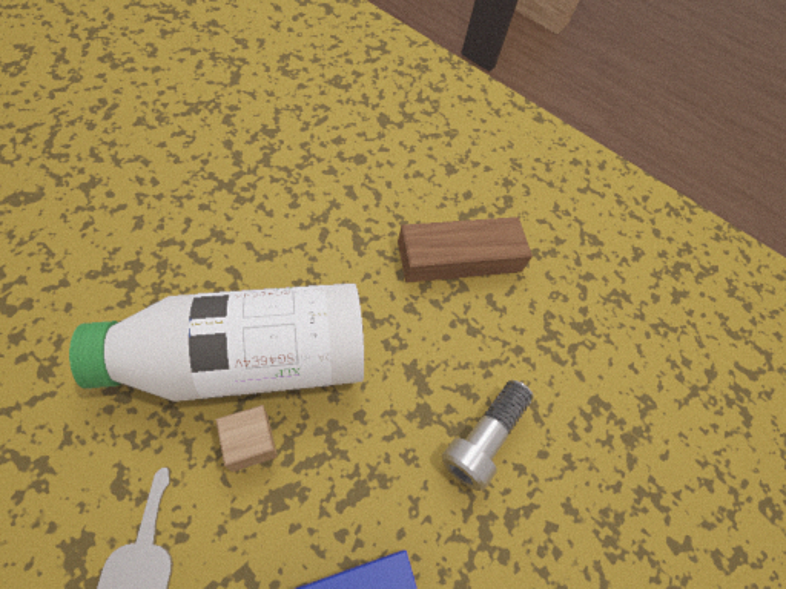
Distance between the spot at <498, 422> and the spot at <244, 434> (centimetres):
12
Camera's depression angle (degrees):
61
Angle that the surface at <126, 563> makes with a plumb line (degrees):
90
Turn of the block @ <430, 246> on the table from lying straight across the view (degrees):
10
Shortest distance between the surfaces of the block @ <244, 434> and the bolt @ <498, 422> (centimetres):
8
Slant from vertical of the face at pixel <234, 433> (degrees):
90
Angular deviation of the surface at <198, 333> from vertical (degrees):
80
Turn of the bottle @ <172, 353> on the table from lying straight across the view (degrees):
8
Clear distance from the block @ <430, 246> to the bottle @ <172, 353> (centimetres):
4
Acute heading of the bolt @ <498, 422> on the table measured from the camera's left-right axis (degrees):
51
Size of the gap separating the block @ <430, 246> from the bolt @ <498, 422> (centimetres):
7
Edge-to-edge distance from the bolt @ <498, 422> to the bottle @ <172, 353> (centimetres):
5
